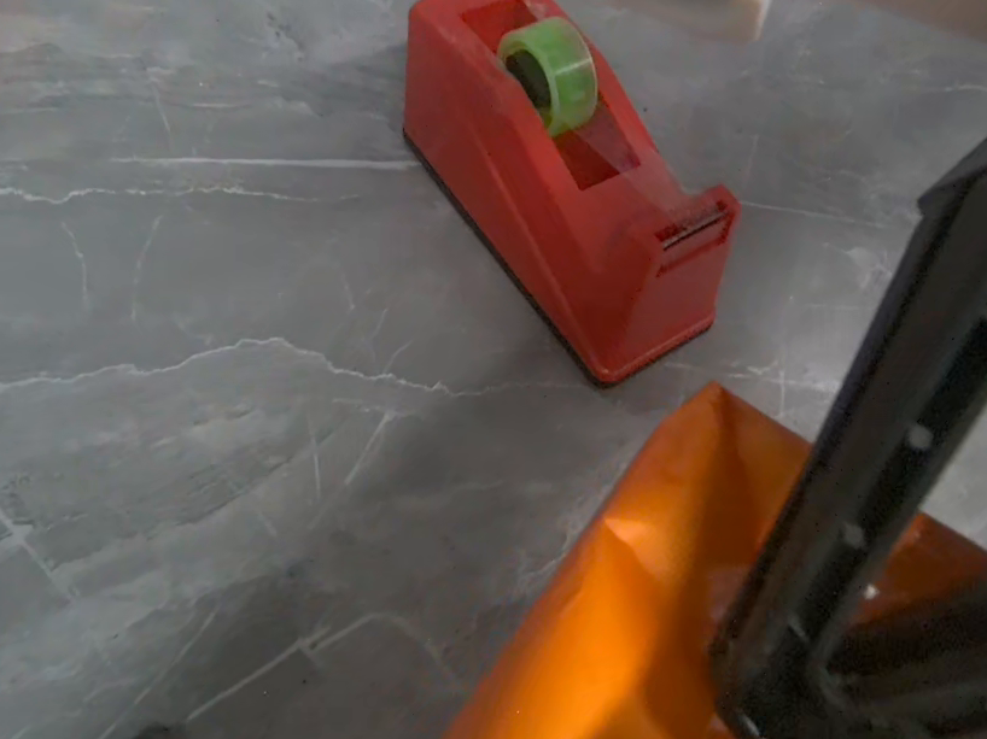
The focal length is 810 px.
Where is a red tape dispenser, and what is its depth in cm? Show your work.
Position in the image: (523, 123)
Opposite edges: (480, 231), (633, 110)
Size in the image = sqrt((633 - 480)^2 + (231 - 110)^2) = 195 px
Real size ≈ 7.5 cm
Distance from the camera = focal length * real size / size in the image = 810 * 7.5 / 195 = 31.2 cm
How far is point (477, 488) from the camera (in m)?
0.277
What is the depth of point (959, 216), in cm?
9.5
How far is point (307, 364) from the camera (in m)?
0.297
